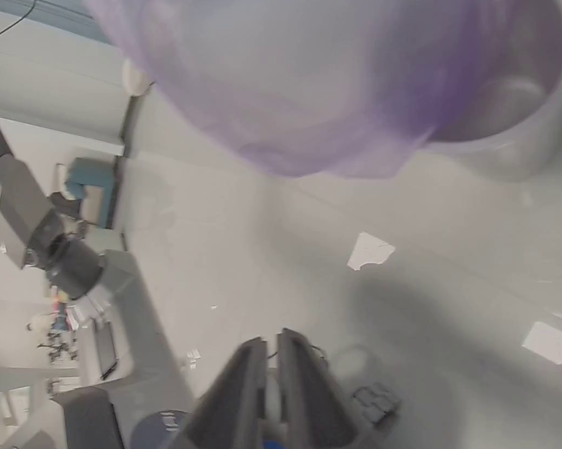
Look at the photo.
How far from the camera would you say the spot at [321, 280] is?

24.6 in

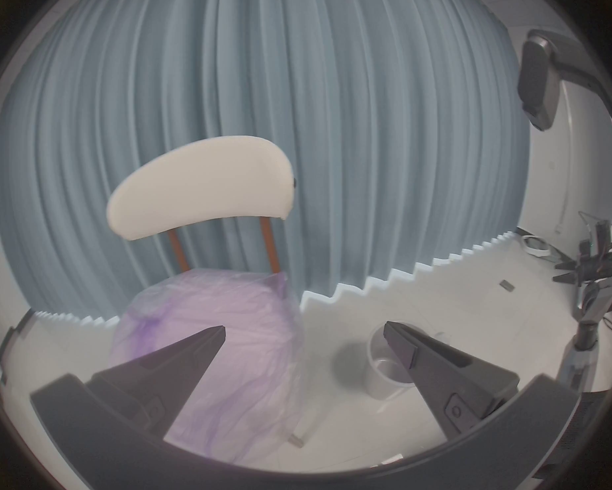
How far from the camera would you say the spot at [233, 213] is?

15.3 in

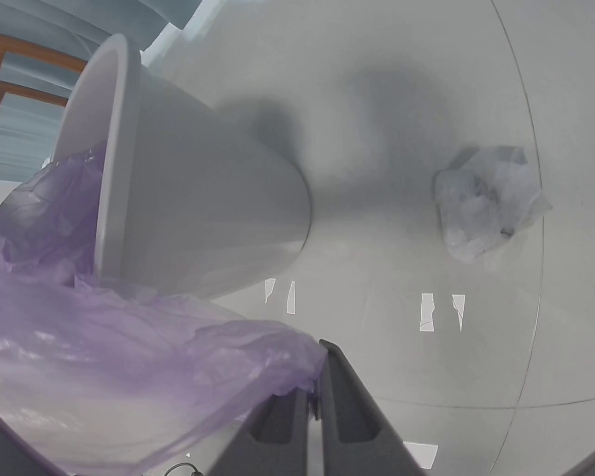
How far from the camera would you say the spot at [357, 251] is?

10.9 in

